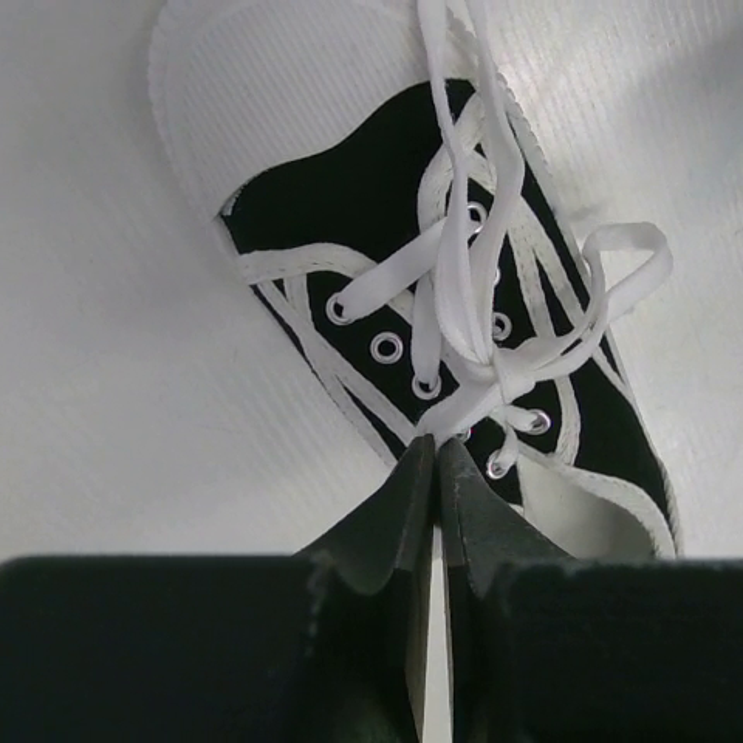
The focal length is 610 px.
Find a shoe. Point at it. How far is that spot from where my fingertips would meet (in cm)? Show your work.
Where the fingertips would meet: pixel (437, 451), depth ~ 14.9 cm
Shoe: pixel (341, 171), depth ~ 15.8 cm
Ahead = object depth - fingertip depth = 15.8 - 14.9 = 0.9 cm
Right of the fingertips ~ -2.5 cm
Down from the fingertips ~ -7.2 cm
Straight-line distance = sqrt(ahead**2 + right**2 + down**2) = sqrt(0.9**2 + (-2.5)**2 + (-7.2)**2) = 7.7 cm
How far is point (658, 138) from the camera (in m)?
0.206
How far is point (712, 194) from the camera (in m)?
0.218
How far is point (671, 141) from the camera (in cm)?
20.7
